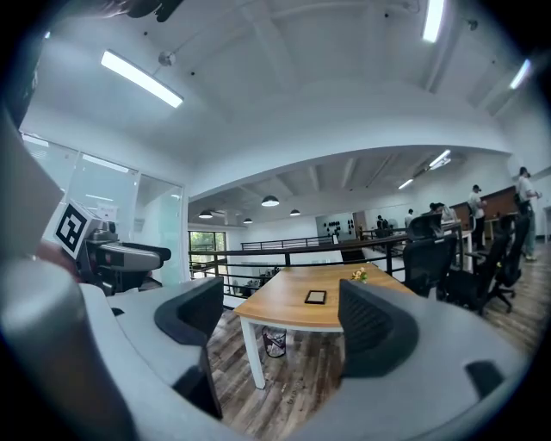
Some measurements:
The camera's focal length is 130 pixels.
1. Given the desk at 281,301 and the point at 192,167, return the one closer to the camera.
The desk at 281,301 is closest.
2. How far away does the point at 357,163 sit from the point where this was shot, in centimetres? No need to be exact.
Its depth is about 387 cm.
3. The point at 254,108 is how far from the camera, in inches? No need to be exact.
Somewhere near 81 in.
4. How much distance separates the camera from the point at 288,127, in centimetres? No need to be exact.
Its depth is about 189 cm.
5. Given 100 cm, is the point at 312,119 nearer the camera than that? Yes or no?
No
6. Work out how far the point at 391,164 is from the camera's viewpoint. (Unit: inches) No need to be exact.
About 141 in from the camera.
